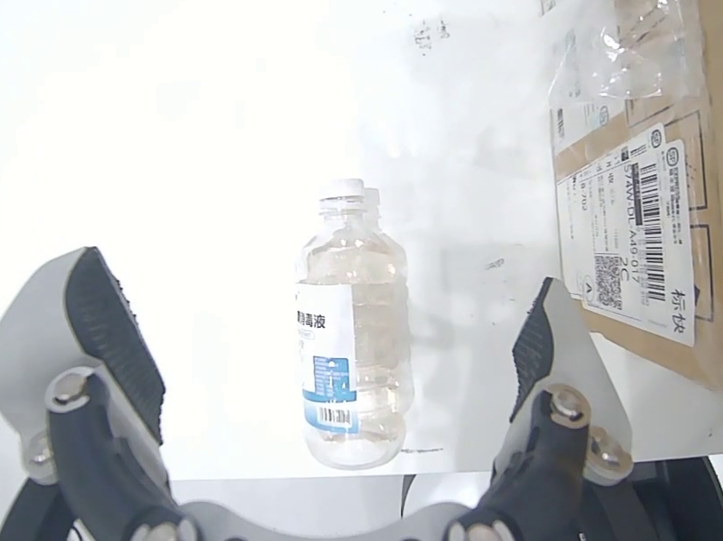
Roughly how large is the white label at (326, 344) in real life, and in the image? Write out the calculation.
Physical size ~ 8.9 cm
Edges: (323, 285), (331, 432)
Size in the image = sqrt((331 - 323)**2 + (432 - 285)**2) = 147 px
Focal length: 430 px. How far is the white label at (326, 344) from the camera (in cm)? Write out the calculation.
Distance from the camera = focal length * physical size / size in the image = 430 * 8.9 / 147 = 26.0 cm
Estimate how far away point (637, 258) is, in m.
0.175
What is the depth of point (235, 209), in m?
0.330
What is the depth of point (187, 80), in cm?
33.1
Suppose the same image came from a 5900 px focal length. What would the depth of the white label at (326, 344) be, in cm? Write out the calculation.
Distance from the camera = focal length * physical size / size in the image = 5900 * 8.9 / 147 = 357.2 cm
